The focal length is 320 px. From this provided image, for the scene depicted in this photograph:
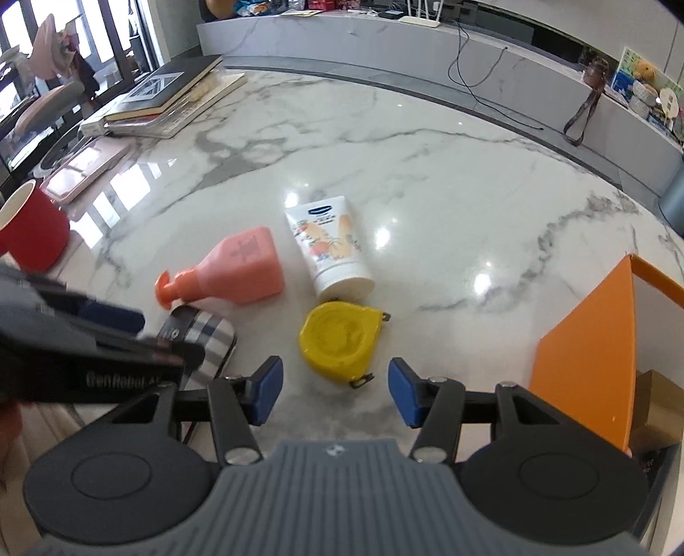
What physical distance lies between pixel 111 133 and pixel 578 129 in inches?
70.11

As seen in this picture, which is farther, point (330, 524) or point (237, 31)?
point (237, 31)

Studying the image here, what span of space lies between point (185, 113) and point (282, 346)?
44.0 cm

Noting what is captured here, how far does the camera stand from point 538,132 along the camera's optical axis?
1.16 meters

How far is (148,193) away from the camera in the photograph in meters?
0.34

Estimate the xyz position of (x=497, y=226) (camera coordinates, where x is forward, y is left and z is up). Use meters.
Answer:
(0.286, -0.158, 0.061)

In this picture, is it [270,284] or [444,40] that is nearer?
[270,284]

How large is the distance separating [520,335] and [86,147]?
2.253 feet

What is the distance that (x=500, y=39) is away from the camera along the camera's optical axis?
1.12 m

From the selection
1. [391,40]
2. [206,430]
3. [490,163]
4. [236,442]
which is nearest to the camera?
[236,442]

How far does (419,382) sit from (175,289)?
7.81 inches

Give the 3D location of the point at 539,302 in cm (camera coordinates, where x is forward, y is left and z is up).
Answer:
(24.1, -17.6, -1.2)

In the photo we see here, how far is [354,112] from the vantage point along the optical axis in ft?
1.34

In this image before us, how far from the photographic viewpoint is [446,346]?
0.741 feet

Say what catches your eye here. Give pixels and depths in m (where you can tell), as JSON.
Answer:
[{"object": "pink case", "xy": [86, 167], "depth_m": 0.367}, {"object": "yellow tape measure", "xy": [338, 338], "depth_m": 0.210}, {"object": "pink pump bottle", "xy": [240, 270], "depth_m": 0.217}, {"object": "brown carton", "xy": [658, 411]}, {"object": "red cup", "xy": [32, 231]}, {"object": "orange box", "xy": [594, 359], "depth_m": 0.125}]

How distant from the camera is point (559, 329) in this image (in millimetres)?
188

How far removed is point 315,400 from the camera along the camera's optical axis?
0.21 metres

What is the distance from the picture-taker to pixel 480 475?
4.7 centimetres
